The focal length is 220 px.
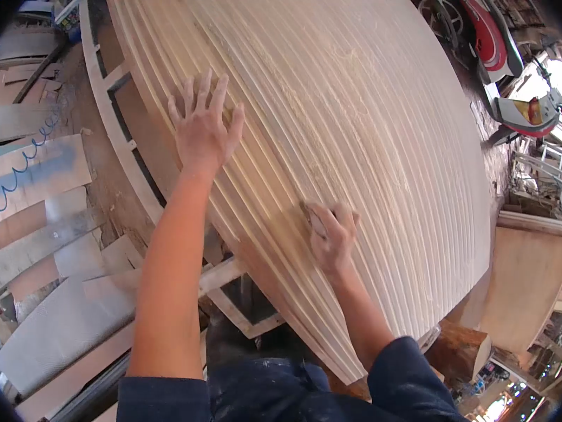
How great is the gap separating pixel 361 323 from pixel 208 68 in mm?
519

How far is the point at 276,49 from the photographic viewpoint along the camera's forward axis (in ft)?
1.025

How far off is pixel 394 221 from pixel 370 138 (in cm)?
18.2

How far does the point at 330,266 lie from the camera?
34.5cm

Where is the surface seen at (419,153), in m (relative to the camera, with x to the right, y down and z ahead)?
(0.306, -0.127, 0.393)

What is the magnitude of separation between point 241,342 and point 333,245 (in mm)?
450

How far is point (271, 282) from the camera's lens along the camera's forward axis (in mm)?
406

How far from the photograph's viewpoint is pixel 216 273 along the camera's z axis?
423 mm

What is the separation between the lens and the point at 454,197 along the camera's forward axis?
435 mm

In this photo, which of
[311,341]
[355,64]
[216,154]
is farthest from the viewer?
[311,341]

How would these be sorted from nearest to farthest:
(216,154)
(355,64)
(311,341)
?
(216,154) < (355,64) < (311,341)

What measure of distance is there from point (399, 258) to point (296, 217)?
0.276 metres

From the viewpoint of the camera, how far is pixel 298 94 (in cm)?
33.8

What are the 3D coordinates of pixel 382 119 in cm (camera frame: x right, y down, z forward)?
(20.1, -18.1, 36.7)

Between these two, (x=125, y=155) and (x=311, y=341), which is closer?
(x=125, y=155)

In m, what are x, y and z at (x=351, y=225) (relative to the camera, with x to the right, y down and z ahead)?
(0.115, 0.023, 0.337)

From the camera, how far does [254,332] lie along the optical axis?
49.5cm

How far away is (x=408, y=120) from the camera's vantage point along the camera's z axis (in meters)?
0.374

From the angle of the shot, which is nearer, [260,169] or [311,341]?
[260,169]

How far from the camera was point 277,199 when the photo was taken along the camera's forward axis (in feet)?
1.227

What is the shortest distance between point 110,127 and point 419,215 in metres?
0.725

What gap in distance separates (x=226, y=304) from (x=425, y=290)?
54.4 centimetres
